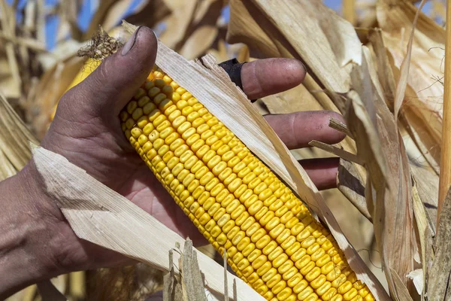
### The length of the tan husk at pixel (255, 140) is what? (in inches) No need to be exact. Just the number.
8

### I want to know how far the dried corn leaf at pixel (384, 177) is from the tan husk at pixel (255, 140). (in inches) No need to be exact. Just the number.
4

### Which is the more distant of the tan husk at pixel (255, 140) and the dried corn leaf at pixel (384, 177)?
tan husk

